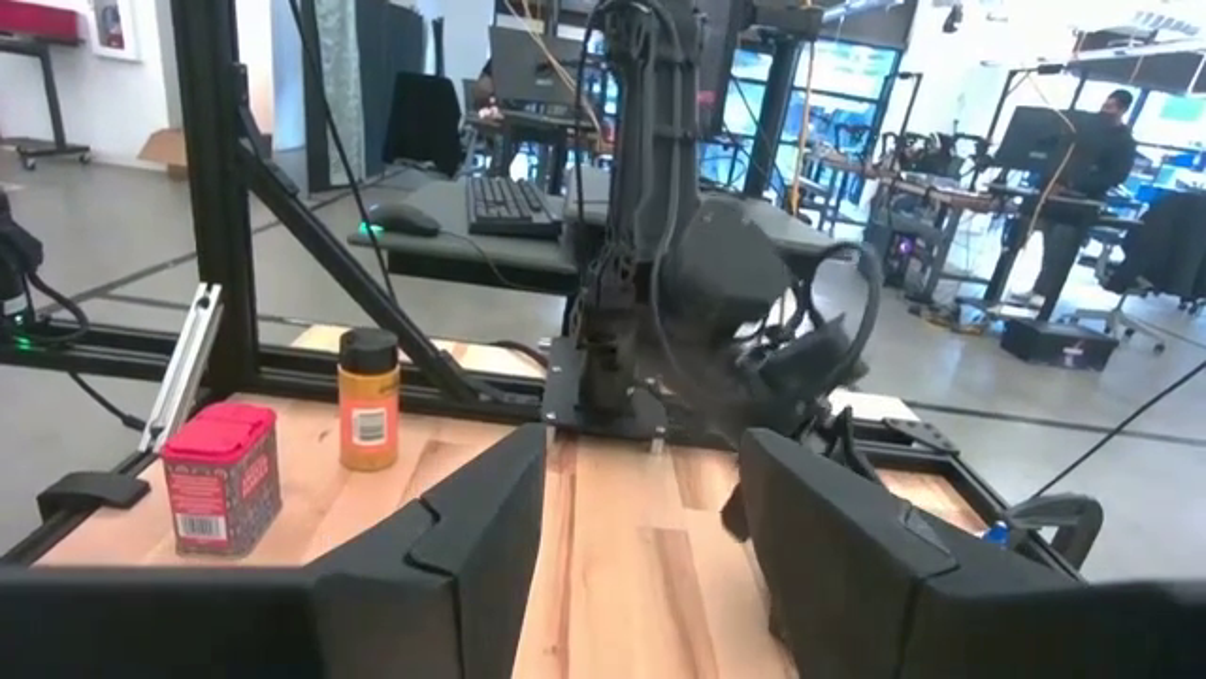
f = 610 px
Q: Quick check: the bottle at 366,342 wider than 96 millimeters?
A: no
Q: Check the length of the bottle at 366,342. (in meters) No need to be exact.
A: around 0.12 meters
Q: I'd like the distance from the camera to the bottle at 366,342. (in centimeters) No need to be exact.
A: around 48 centimeters
